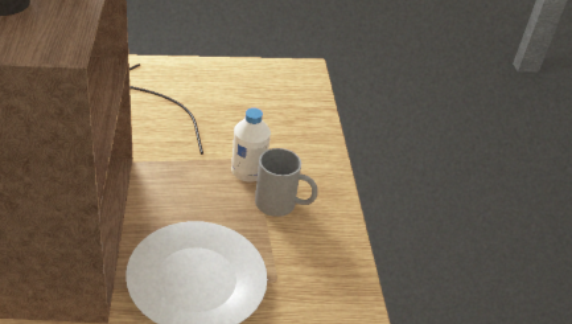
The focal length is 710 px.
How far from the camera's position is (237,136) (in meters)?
1.256

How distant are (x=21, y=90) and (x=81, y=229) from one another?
0.230 metres

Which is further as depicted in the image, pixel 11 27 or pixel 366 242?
pixel 366 242

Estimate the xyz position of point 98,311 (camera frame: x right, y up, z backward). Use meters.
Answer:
(-0.276, -0.221, -1.027)

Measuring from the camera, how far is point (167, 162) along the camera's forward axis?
4.345ft

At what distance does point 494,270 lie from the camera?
2.132m

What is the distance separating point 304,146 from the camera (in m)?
1.404

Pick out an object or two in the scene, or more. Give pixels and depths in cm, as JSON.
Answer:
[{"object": "bottle", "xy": [250, 144], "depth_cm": 125.0}, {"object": "mug", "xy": [280, 188], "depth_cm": 120.7}, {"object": "plate", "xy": [196, 277], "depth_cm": 112.6}]

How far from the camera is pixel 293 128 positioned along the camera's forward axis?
56.71 inches

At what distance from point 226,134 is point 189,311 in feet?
1.425

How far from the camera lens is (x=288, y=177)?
119.5 cm

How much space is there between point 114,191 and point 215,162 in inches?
8.08

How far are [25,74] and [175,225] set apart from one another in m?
0.498

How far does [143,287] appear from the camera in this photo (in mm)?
1088

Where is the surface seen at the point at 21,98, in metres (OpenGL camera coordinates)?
(-0.297, 0.071, -0.762)

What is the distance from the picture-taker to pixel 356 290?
115.4cm
